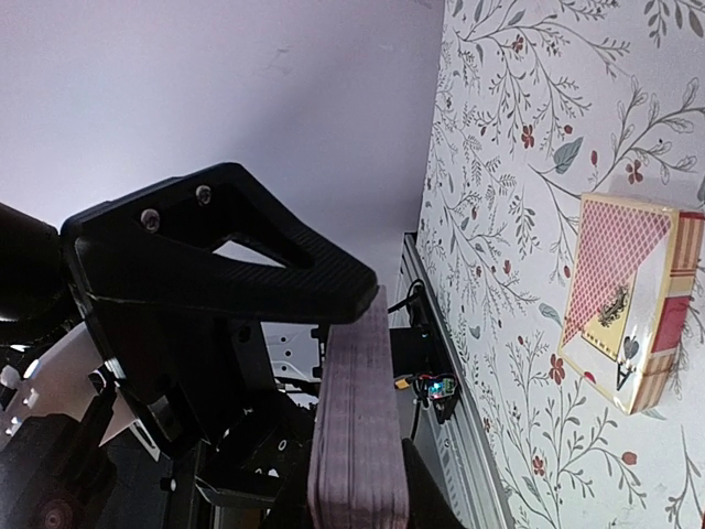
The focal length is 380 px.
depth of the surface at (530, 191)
about 246mm
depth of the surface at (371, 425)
about 69mm
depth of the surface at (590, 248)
about 159mm
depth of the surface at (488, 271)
about 322mm
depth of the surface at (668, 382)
about 122mm
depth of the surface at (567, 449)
about 191mm
